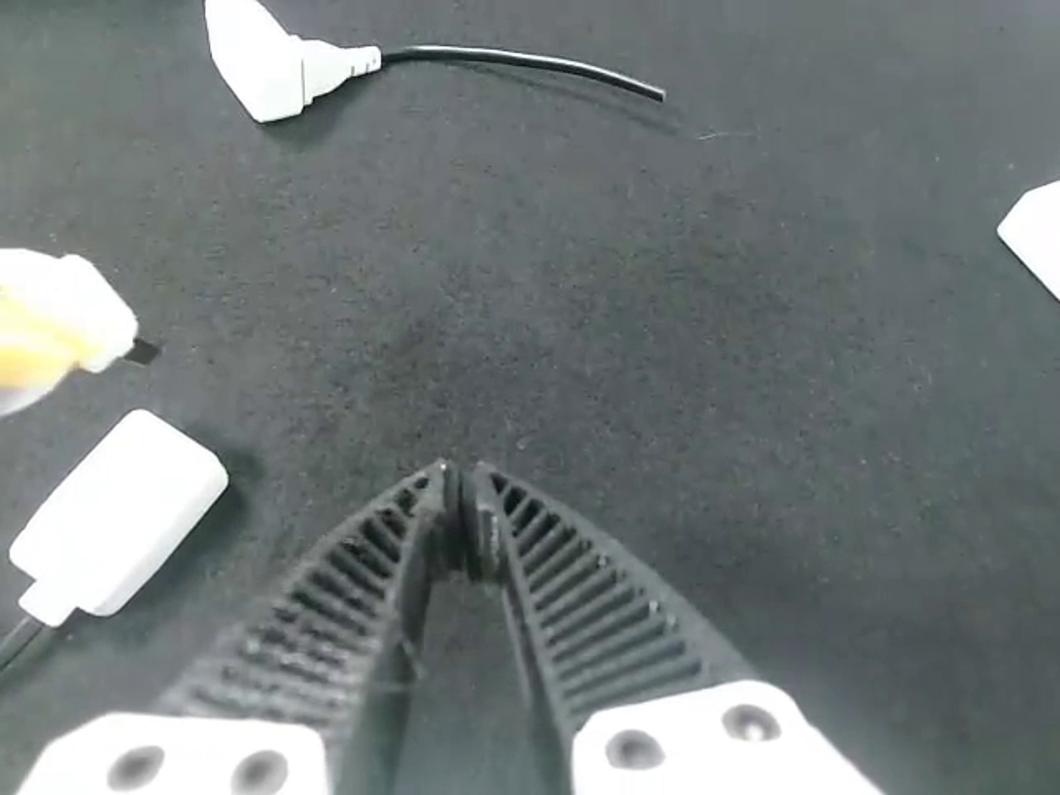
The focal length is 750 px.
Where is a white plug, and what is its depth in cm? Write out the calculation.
Location: (111, 522)
Edge pixels: (62, 484), (158, 566)
Apparent span = sqrt((158 - 62)**2 + (566 - 484)**2) = 126 px
Physical span ~ 3.4 cm
Depth = focal length * physical span / apparent span = 750 * 3.4 / 126 = 20.2 cm
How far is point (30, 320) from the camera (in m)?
0.138
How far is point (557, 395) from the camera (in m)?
0.231
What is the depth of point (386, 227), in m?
0.269
